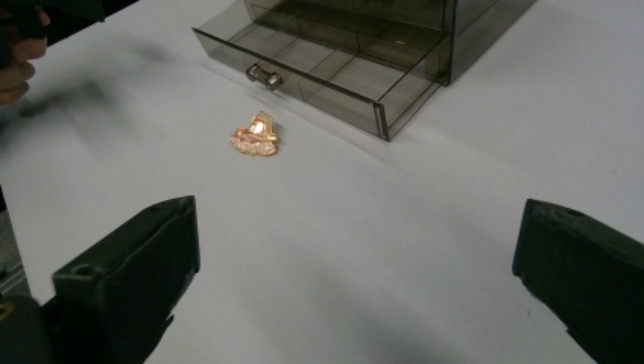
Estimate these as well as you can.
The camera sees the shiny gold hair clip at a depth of 9 inches.
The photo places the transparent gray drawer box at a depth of 10 inches.
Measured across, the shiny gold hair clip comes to 1 inch.
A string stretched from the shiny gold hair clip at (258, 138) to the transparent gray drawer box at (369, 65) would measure 4 inches.
